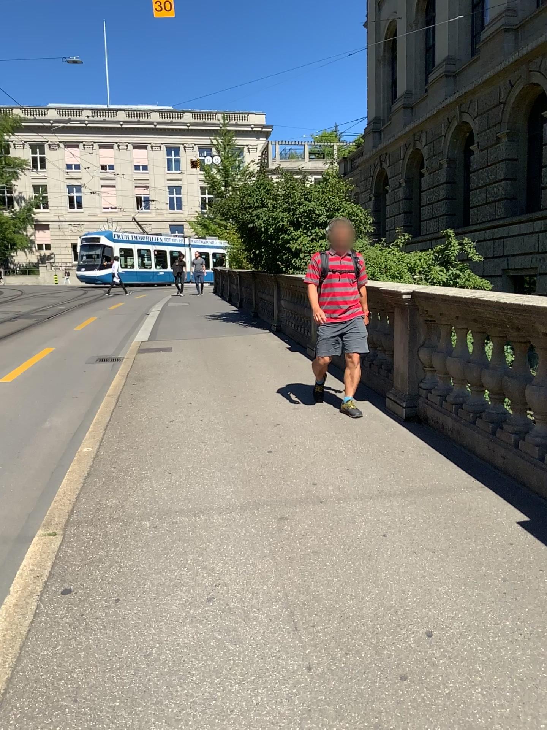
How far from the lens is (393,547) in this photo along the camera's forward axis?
9.28 feet

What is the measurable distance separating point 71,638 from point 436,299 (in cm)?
314

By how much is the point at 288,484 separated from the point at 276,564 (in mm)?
964

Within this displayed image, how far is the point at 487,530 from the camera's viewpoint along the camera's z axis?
9.68ft

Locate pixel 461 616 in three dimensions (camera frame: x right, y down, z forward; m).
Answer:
(0.71, 0.95, 2.29)

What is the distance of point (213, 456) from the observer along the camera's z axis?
418cm

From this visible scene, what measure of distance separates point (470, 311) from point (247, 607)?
2.48 metres

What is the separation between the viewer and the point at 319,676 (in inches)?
78.9

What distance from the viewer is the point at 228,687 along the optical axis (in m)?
1.98

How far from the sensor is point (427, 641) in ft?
7.06

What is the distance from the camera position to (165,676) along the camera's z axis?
2.03 m

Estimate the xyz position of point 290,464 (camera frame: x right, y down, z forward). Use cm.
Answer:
(11, 67, 401)

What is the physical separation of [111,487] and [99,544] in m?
0.70

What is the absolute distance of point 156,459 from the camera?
4.09m

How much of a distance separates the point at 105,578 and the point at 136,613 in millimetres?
331

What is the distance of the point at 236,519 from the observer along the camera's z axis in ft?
10.6

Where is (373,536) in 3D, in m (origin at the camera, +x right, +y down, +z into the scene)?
(0.48, 0.84, 2.95)
